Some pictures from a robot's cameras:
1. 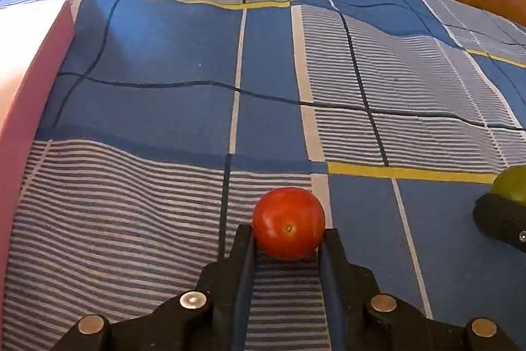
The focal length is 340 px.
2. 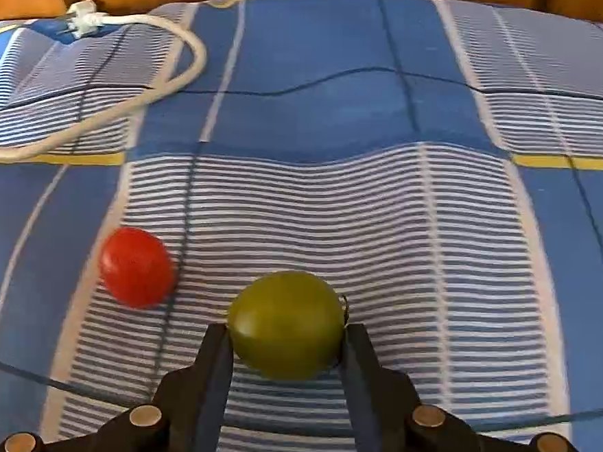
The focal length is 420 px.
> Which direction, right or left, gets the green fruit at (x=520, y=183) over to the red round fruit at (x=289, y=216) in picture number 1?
left
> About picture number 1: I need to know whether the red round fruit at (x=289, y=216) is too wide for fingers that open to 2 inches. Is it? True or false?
false
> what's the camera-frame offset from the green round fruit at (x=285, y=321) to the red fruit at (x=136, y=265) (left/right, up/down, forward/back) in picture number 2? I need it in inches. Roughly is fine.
2 inches to the left, 0 inches up, 1 inch forward
